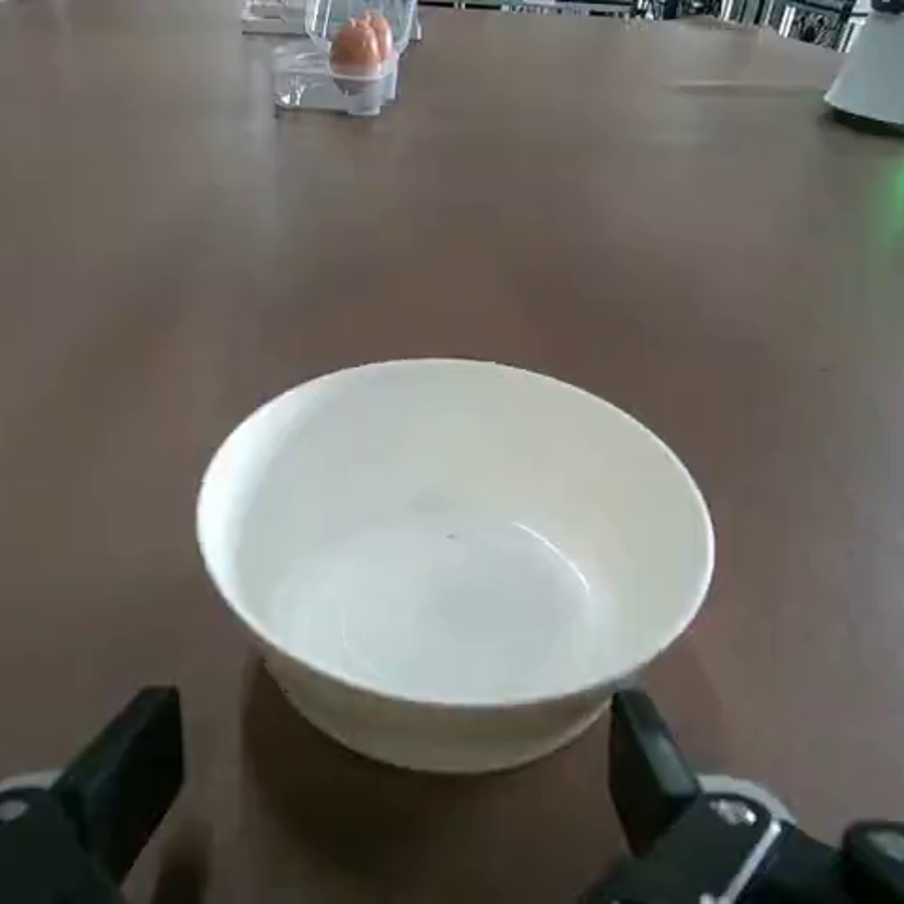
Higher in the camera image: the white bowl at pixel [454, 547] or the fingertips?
The white bowl at pixel [454, 547] is higher in the camera image.
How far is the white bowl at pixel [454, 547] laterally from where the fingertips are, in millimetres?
For the white bowl at pixel [454, 547]: 12 mm to the right.
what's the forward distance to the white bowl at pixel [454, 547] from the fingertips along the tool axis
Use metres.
0.066 m forward.
